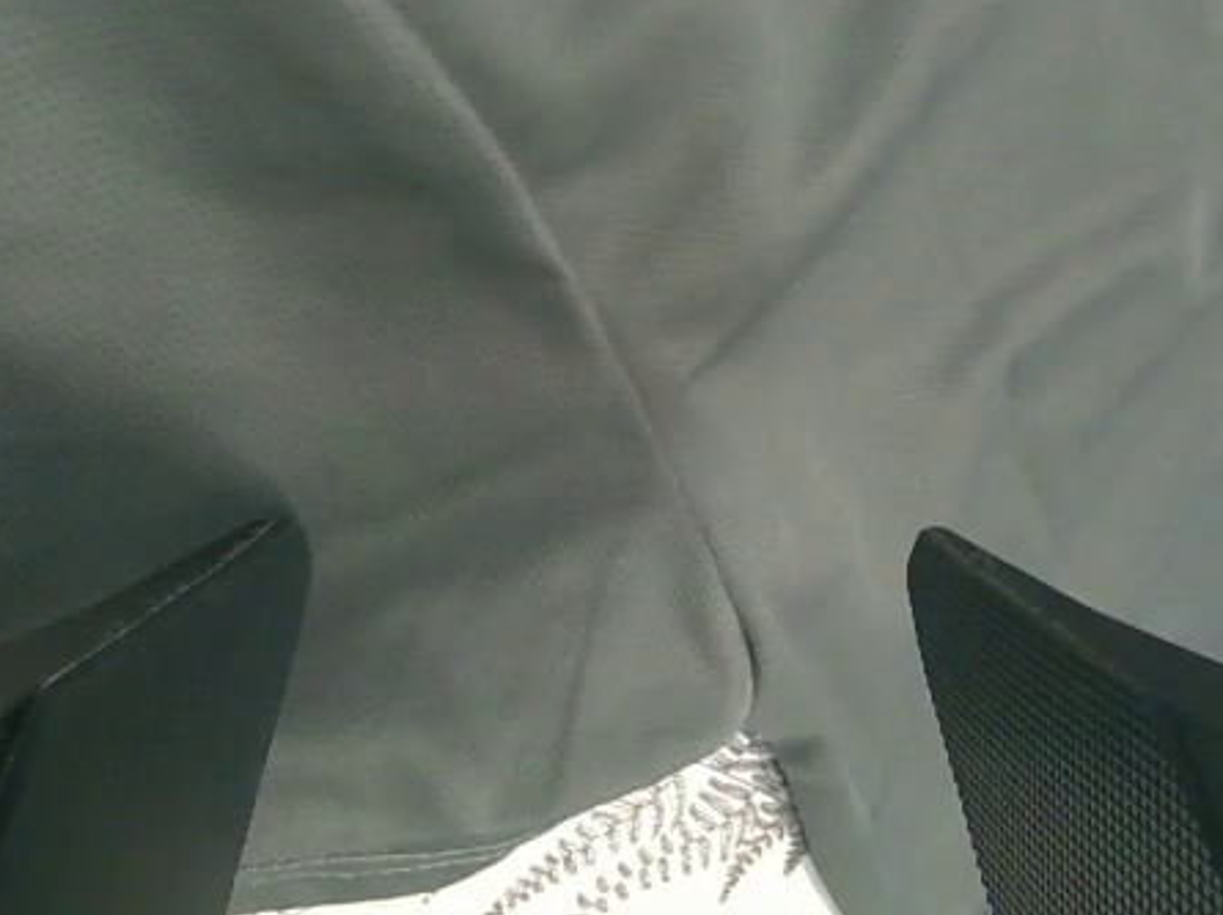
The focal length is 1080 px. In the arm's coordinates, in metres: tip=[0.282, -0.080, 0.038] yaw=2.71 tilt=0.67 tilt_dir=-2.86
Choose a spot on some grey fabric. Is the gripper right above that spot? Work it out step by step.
Grey fabric: at (625, 188)
Spot straight below the gripper: (520, 476)
Error right in the image ≈ 0.019 m
Error up in the image ≈ 0.043 m
Image right, in the arm's axes = (cos(yaw), sin(yaw)) = (cos(2.71), sin(2.71)) = (-0.908, 0.418)
Image up, in the arm's axes = (-sin(yaw), cos(yaw)) = (-0.418, -0.908)
Move = error right · image right + error up · image up = 0.019 · (-0.908, 0.418) + 0.043 · (-0.418, -0.908) = (-0.035, -0.031) m
New position = tip + move = (0.282, -0.080) + (-0.035, -0.031) = (0.247, -0.111) m
Length of the move = √((-0.035)² + (-0.031)²) = 0.047 m
Lined up (within 0.02 m)? 0.047 ≥ 0.02, so no
